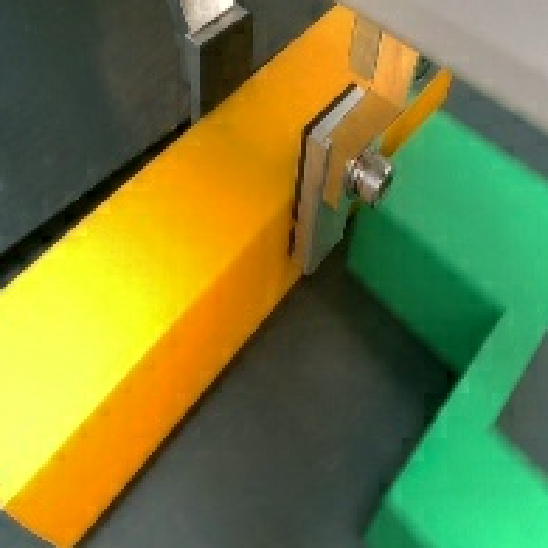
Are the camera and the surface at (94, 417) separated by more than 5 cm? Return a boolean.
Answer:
True
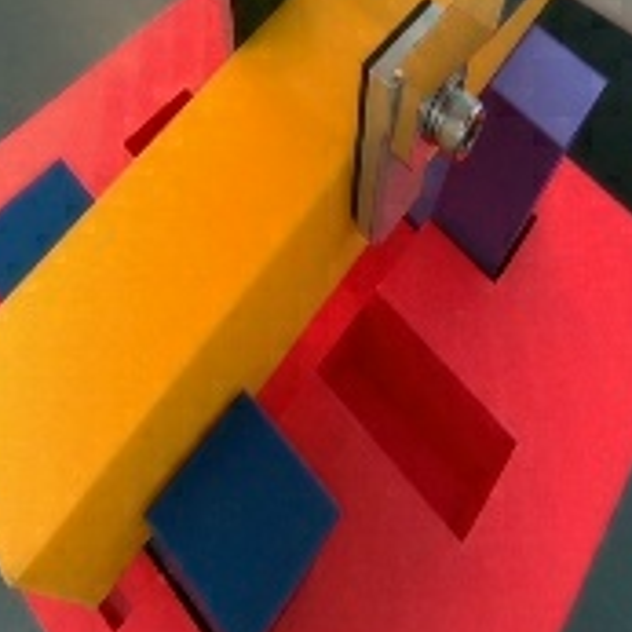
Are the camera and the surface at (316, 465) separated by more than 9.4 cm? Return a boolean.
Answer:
True
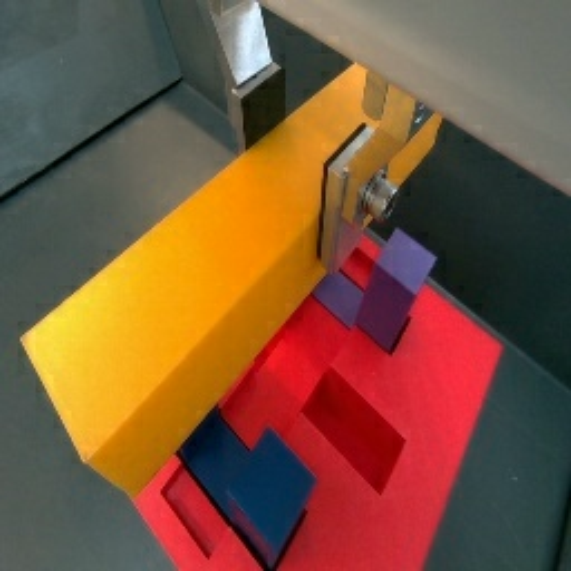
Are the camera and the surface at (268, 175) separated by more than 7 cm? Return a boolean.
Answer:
True
